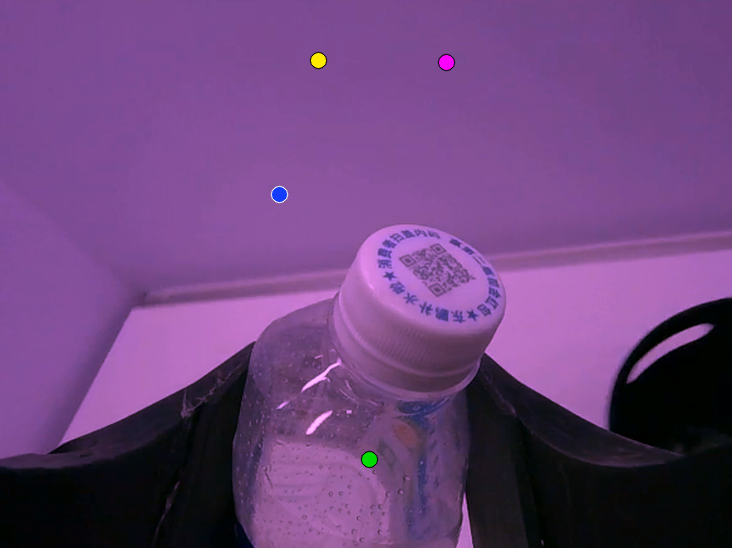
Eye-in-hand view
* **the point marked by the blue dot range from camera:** 0.682 m
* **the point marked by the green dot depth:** 0.101 m
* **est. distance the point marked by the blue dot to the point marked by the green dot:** 0.611 m
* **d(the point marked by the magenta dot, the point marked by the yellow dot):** 0.133 m
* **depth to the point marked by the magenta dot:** 0.506 m
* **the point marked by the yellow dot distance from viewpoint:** 0.525 m
